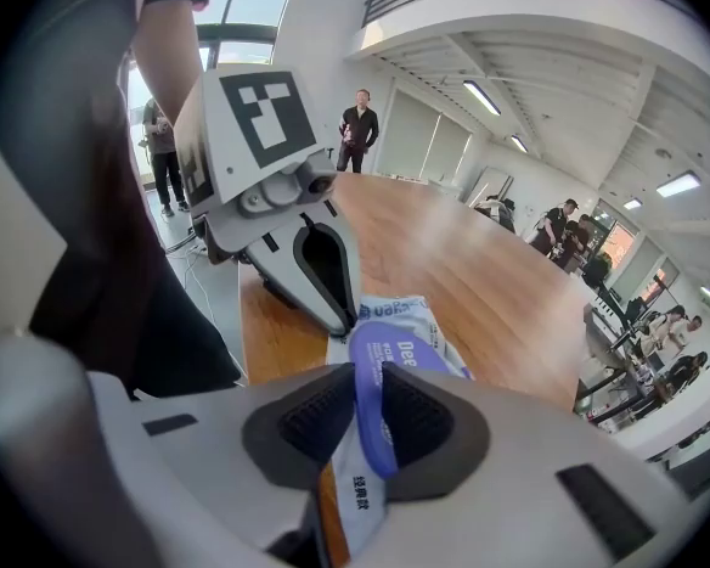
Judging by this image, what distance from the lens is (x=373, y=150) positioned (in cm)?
347.0

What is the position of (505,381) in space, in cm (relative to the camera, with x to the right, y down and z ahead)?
(16.6, 11.2, 15.7)

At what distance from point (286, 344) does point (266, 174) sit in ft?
0.445

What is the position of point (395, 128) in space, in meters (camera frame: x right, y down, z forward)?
(0.874, -3.488, 3.261)

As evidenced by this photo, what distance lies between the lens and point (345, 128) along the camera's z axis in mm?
2227

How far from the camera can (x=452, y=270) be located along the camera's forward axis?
0.300 meters

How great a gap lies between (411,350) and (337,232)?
4.87 inches

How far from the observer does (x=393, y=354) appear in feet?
0.461

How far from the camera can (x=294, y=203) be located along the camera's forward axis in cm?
13.6

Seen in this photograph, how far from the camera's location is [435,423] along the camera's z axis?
5.7 cm

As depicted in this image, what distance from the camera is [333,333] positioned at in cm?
16.4

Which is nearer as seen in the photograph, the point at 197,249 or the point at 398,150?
the point at 197,249

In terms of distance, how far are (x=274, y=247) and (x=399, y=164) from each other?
493.2cm

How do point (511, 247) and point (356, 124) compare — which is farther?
point (356, 124)

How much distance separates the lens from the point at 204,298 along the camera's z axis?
1.197 m

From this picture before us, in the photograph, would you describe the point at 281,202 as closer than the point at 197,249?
Yes

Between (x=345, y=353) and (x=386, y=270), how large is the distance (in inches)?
5.96

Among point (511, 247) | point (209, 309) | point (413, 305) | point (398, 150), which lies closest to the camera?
point (413, 305)

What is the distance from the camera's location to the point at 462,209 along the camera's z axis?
70.2cm

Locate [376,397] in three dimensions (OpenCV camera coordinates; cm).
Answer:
(1.5, 8.3, 12.3)

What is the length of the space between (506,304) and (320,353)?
30.7 cm

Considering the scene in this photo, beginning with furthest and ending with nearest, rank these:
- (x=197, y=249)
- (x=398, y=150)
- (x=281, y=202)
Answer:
(x=398, y=150), (x=197, y=249), (x=281, y=202)

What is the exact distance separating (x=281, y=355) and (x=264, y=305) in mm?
61
